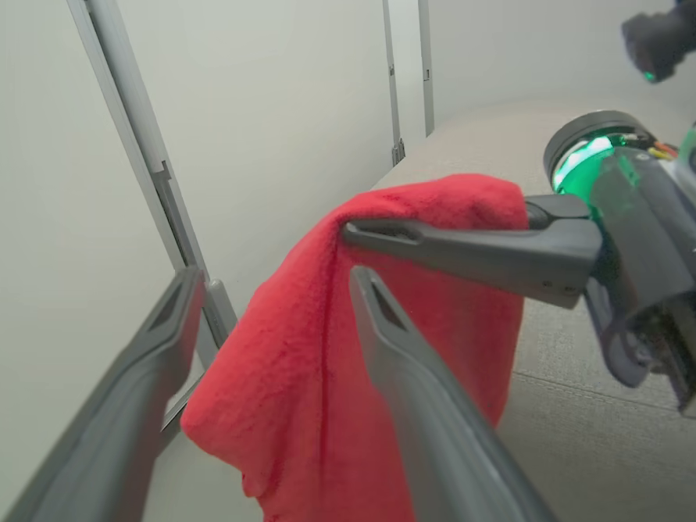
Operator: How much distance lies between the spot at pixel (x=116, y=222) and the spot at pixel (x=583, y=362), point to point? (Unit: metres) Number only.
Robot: 0.608
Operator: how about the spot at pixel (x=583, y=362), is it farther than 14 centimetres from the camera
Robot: Yep
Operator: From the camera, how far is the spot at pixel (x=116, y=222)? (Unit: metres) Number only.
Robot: 0.549
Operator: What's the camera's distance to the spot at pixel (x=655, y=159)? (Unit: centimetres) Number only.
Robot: 15.8
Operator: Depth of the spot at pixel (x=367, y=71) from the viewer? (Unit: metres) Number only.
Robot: 1.266
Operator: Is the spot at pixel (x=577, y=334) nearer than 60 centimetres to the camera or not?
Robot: Yep
